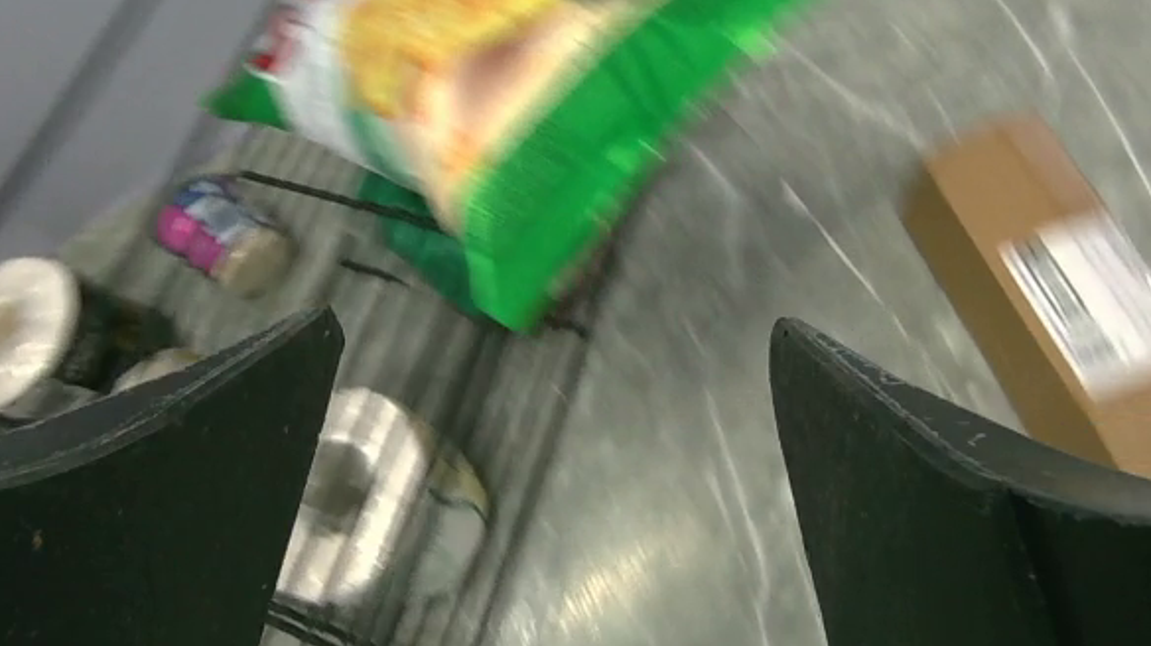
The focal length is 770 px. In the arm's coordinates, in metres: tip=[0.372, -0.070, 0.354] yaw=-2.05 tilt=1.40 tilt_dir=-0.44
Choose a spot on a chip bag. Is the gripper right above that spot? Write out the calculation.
Chip bag: at (428, 50)
Spot straight below the gripper: (682, 558)
Gap right in the image ≈ -0.068 m
Gap up in the image ≈ 0.146 m
Image right, in the arm's axes = (cos(yaw), sin(yaw)) = (cos(-2.05), sin(-2.05)) = (-0.461, -0.887)
Image up, in the arm's axes = (-sin(yaw), cos(yaw)) = (0.887, -0.461)
Move = gap right * image right + gap up * image up = -0.068 * (-0.461, -0.887) + 0.146 * (0.887, -0.461) = (0.161, -0.007) m
Target = tip + move = (0.372, -0.070) + (0.161, -0.007) = (0.533, -0.077) m
Distance to move = sqrt(0.161^2 + (-0.007)^2) = 0.161 m
Lined up (within 0.02 m)? 0.161 >= 0.02, so no
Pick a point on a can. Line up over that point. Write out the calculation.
Can: at (203, 225)
Spot straight below the gripper: (682, 558)
Gap right in the image ≈ -0.305 m
Gap up in the image ≈ 0.200 m
Image right, in the arm's axes = (cos(yaw), sin(yaw)) = (cos(-2.05), sin(-2.05)) = (-0.461, -0.887)
Image up, in the arm's axes = (-sin(yaw), cos(yaw)) = (0.887, -0.461)
Move = gap right * image right + gap up * image up = -0.305 * (-0.461, -0.887) + 0.200 * (0.887, -0.461) = (0.318, 0.178) m
Target = tip + move = (0.372, -0.070) + (0.318, 0.178) = (0.690, 0.108) m
Distance to move = sqrt(0.318^2 + 0.178^2) = 0.364 m
Lined up already (within 0.02 m)? 0.364 >= 0.02, so no
